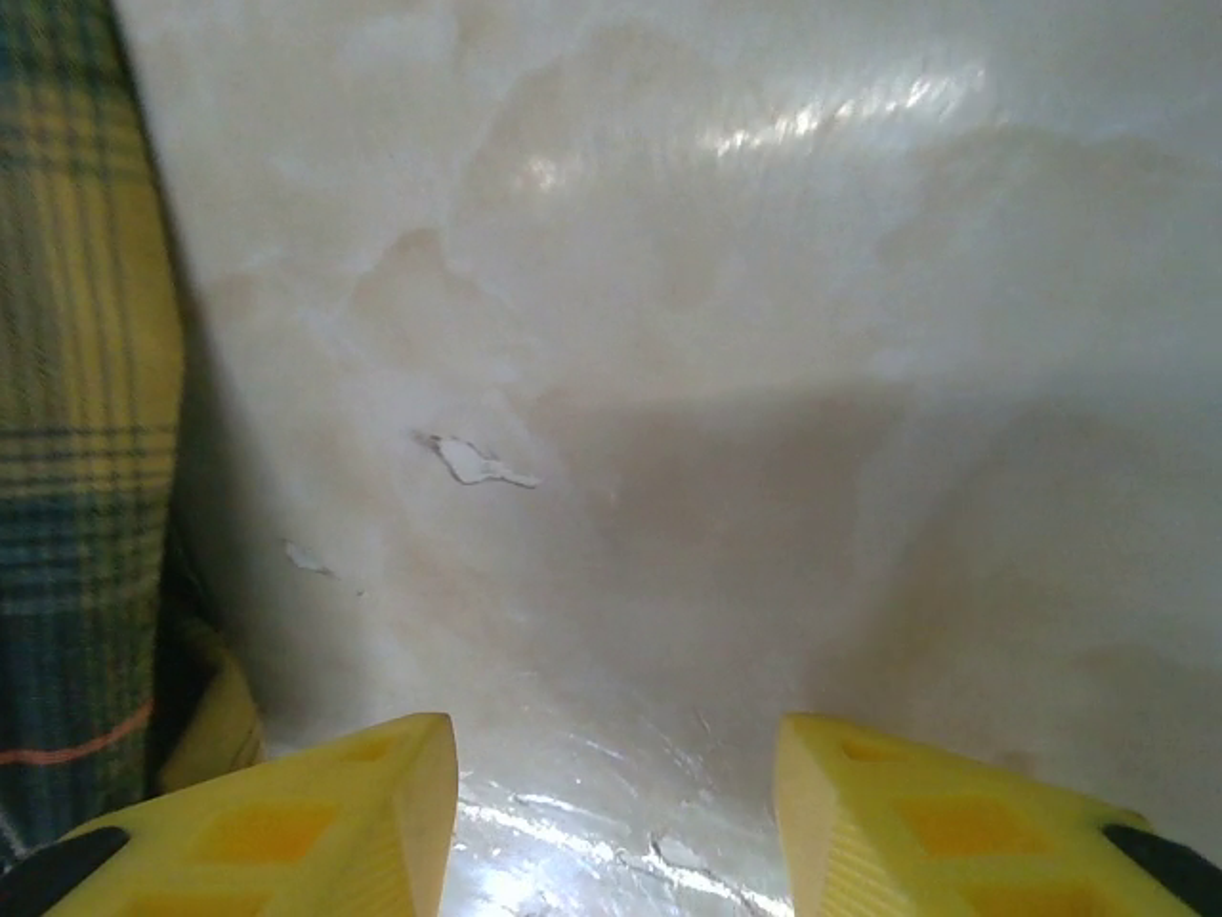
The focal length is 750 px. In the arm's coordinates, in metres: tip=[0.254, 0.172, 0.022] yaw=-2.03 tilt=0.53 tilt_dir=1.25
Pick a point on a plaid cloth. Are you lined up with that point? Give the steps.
Plaid cloth: pixel (77, 438)
Where the gripper would land: (659, 689)
Error right in the image ~ -0.082 m
Error up in the image ~ 0.028 m
Image right, in the arm's axes = (cos(yaw), sin(yaw)) = (cos(-2.03), sin(-2.03)) = (-0.443, -0.896)
Image up, in the arm's axes = (-sin(yaw), cos(yaw)) = (0.896, -0.443)
Move = error right * image right + error up * image up = -0.082 * (-0.443, -0.896) + 0.028 * (0.896, -0.443) = (0.061, 0.061) m
Target = tip + move = (0.254, 0.172) + (0.061, 0.061) = (0.315, 0.233) m
Distance to move = sqrt(0.061**2 + 0.061**2) = 0.086 m
Lined up (within 0.02 m)? 0.086 >= 0.02, so no
